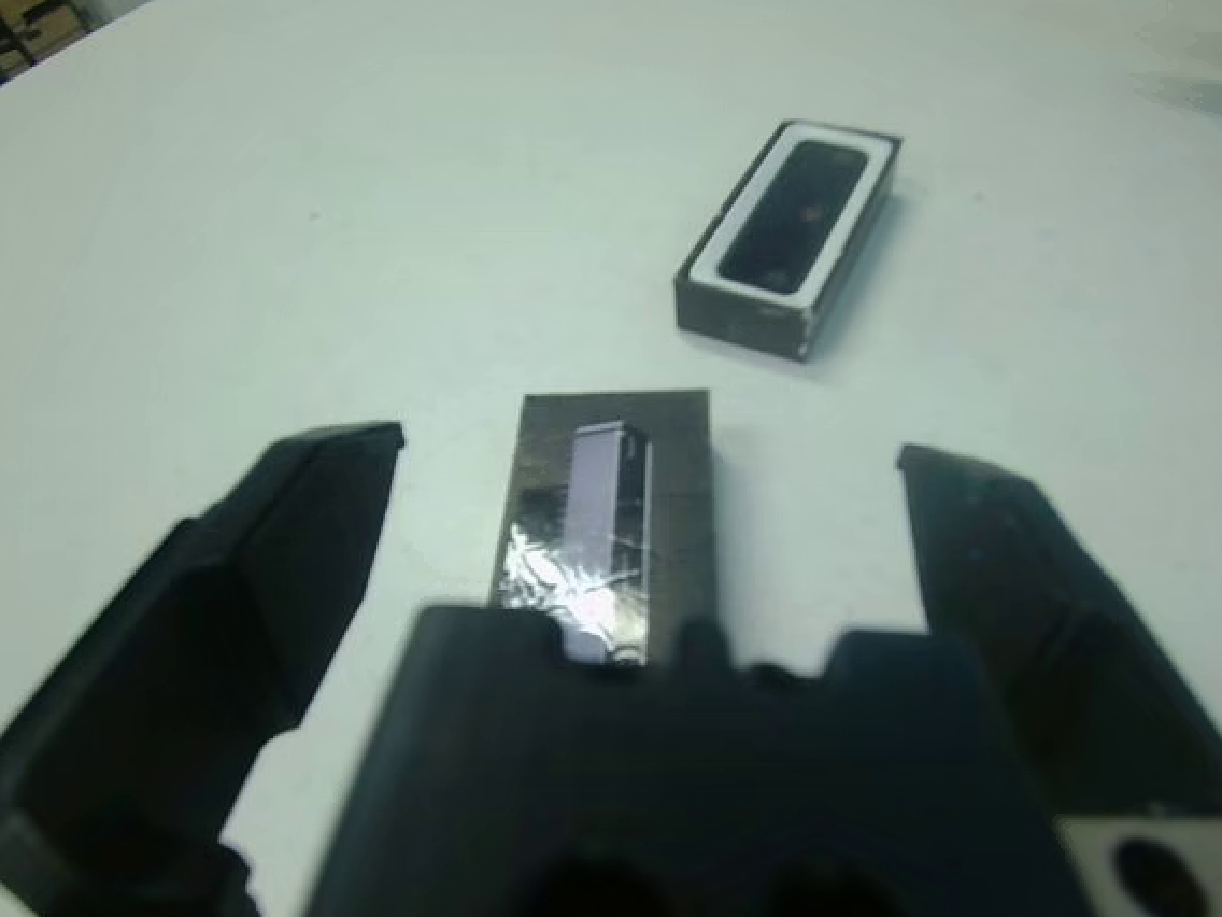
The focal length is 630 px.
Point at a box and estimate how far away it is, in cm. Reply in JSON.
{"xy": [607, 539], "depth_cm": 15.2}
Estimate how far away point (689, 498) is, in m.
0.16
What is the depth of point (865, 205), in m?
0.22
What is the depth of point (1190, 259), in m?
0.22
